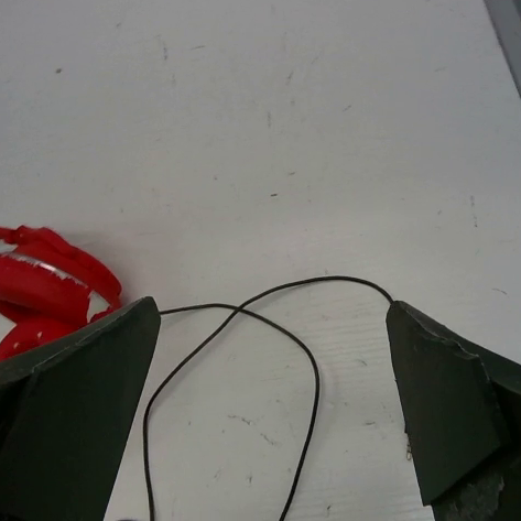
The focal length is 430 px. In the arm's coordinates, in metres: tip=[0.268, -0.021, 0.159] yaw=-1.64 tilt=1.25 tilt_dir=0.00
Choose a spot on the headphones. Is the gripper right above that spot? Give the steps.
Headphones: pixel (45, 283)
Where the gripper would land: (325, 365)
Error right in the image ≈ -0.158 m
Error up in the image ≈ 0.041 m
Image right, in the arm's axes = (cos(yaw), sin(yaw)) = (cos(-1.64), sin(-1.64)) = (-0.069, -0.998)
Image up, in the arm's axes = (-sin(yaw), cos(yaw)) = (0.998, -0.069)
Move = error right × image right + error up × image up = -0.158 × (-0.069, -0.998) + 0.041 × (0.998, -0.069) = (0.052, 0.155) m
New position = tip + move = (0.268, -0.021) + (0.052, 0.155) = (0.320, 0.134) m
Length of the move = √(0.052² + 0.155²) = 0.163 m
Lined up (within 0.02 m)? 0.163 ≥ 0.02, so no
